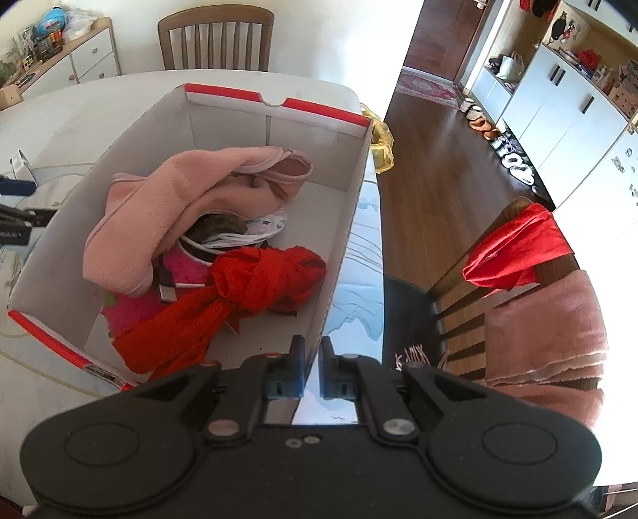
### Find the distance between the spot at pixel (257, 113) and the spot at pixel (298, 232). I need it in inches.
5.3 inches

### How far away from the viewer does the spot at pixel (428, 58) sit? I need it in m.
2.190 meters

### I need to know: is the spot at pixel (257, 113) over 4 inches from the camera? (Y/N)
Y

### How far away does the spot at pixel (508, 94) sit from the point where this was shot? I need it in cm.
170.6 centimeters

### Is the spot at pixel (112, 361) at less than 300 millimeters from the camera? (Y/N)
Y

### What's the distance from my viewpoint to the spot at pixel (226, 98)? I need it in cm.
26.0 centimeters

